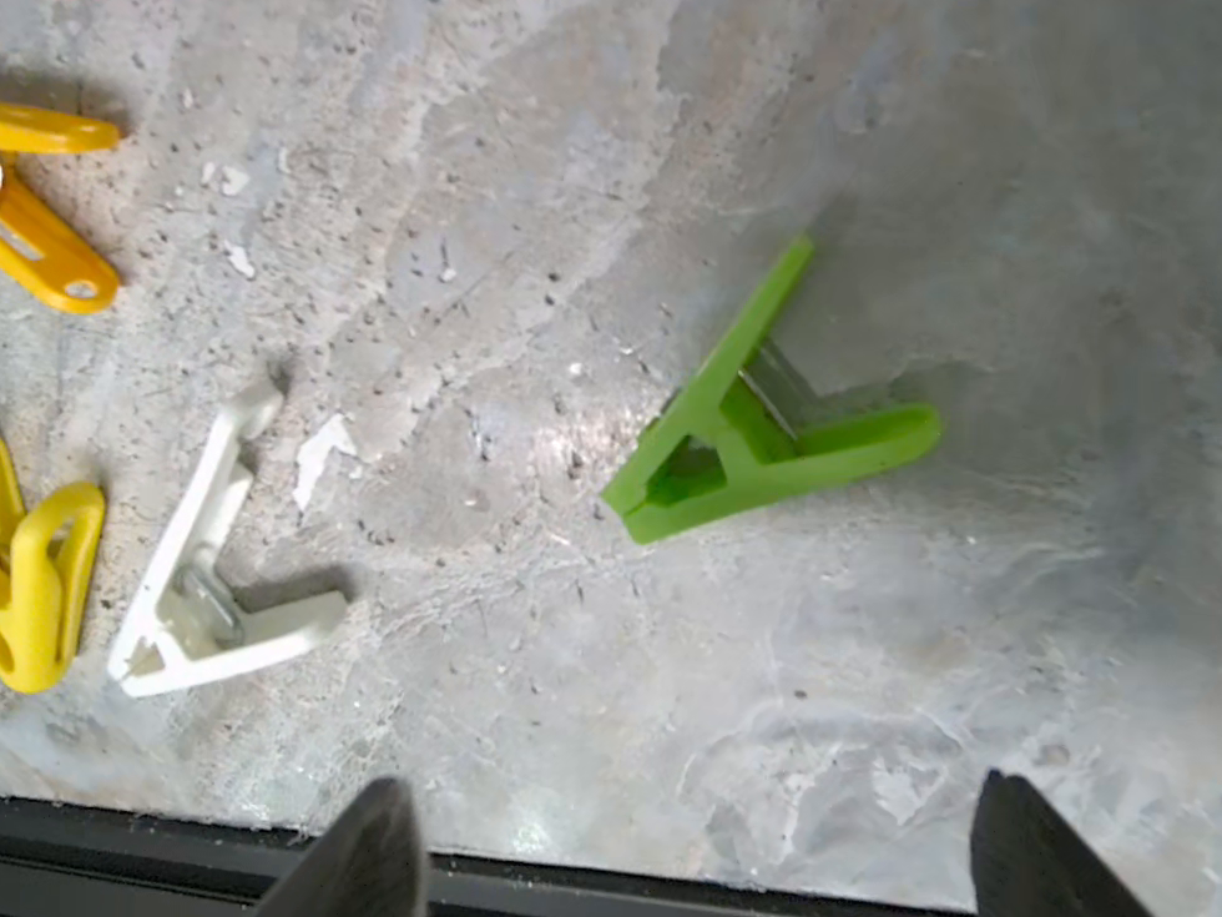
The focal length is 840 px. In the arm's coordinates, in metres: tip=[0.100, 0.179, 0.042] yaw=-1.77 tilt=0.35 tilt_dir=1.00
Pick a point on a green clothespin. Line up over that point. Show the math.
Green clothespin: at (720, 462)
Going straight down, the gripper lands at: (766, 609)
Offset right in the image: about -0.006 m
Offset up in the image: about 0.026 m
Image right, in the arm's axes = (cos(yaw), sin(yaw)) = (cos(-1.77), sin(-1.77)) = (-0.198, -0.980)
Image up, in the arm's axes = (-sin(yaw), cos(yaw)) = (0.980, -0.198)
Move = offset right * image right + offset up * image up = -0.006 * (-0.198, -0.980) + 0.026 * (0.980, -0.198) = (0.027, 0.001) m
Target = tip + move = (0.100, 0.179) + (0.027, 0.001) = (0.127, 0.180) m
Distance to move = sqrt(0.027^2 + 0.001^2) = 0.027 m
Lined up to begin with (within 0.02 m)? 0.027 >= 0.02, so no
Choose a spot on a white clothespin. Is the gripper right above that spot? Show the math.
White clothespin: at (188, 639)
Going straight down, the gripper lands at: (766, 609)
Offset right in the image: about -0.108 m
Offset up in the image: about -0.022 m
Image right, in the arm's axes = (cos(yaw), sin(yaw)) = (cos(-1.77), sin(-1.77)) = (-0.198, -0.980)
Image up, in the arm's axes = (-sin(yaw), cos(yaw)) = (0.980, -0.198)
Move = offset right * image right + offset up * image up = -0.108 * (-0.198, -0.980) + (-0.022) * (0.980, -0.198) = (0.000, 0.110) m
Target = tip + move = (0.100, 0.179) + (0.000, 0.110) = (0.100, 0.289) m
Distance to move = sqrt(0.000^2 + 0.110^2) = 0.110 m
Lined up (within 0.02 m)? 0.110 >= 0.02, so no
